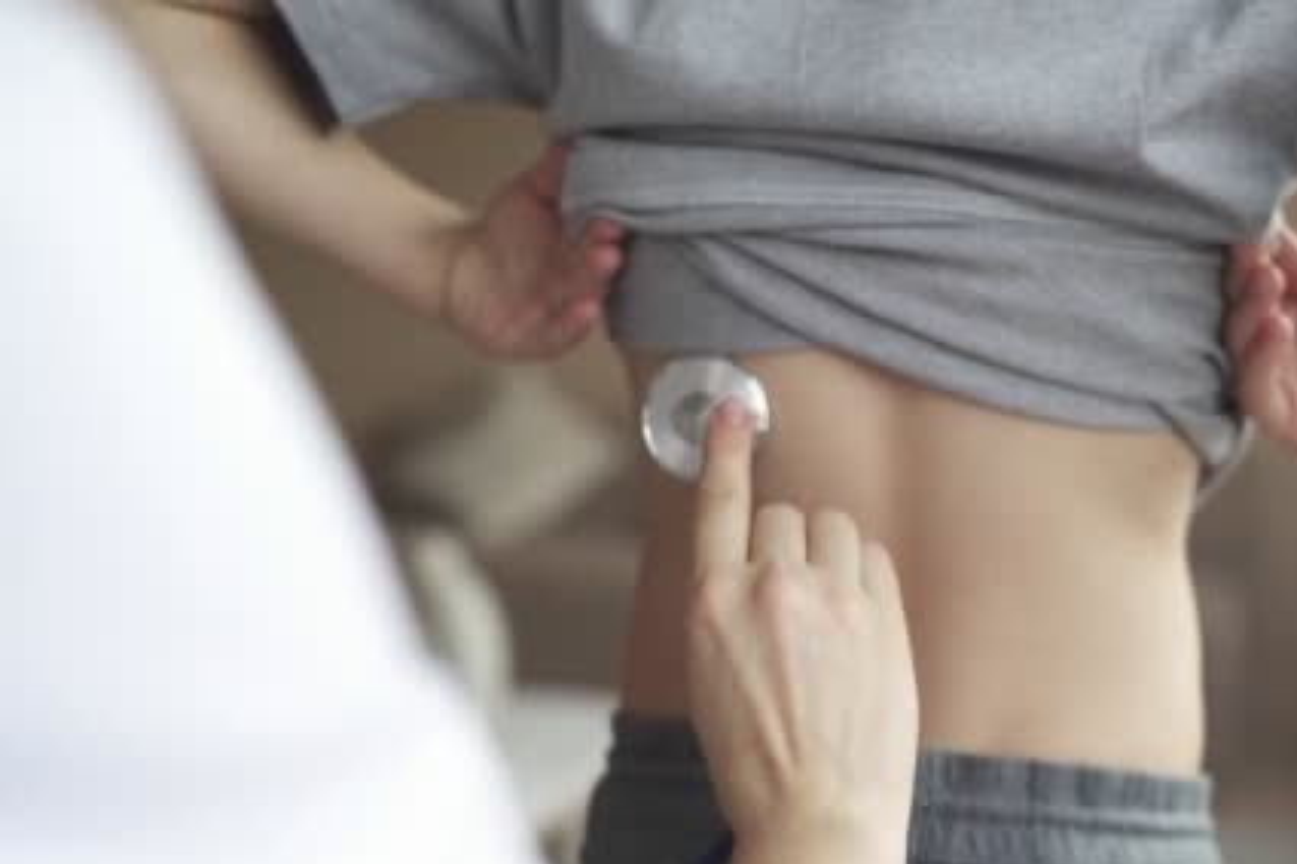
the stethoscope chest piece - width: 0.044 m
